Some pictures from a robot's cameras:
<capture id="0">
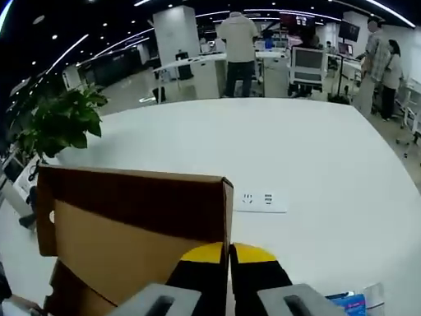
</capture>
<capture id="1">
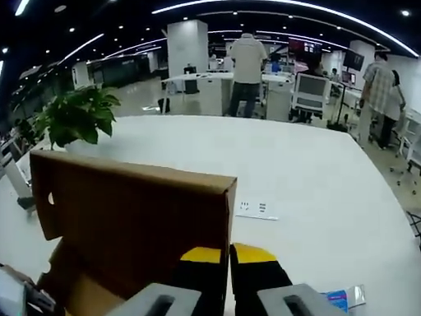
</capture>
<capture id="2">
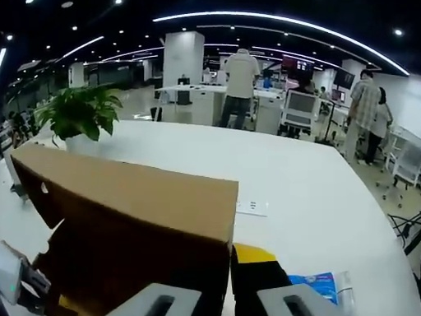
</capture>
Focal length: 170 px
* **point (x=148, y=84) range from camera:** 5.633 m
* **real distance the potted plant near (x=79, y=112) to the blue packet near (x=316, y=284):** 0.767 m
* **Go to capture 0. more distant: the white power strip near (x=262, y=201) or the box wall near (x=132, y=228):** the white power strip
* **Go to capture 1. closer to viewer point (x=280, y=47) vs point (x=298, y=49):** point (x=298, y=49)
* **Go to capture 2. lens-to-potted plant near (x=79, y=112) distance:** 0.463 m
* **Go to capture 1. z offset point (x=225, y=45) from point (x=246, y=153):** 4.627 m
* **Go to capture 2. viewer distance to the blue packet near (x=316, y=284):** 0.167 m
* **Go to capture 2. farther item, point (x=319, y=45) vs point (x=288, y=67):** point (x=319, y=45)
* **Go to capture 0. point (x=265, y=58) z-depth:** 2.310 m
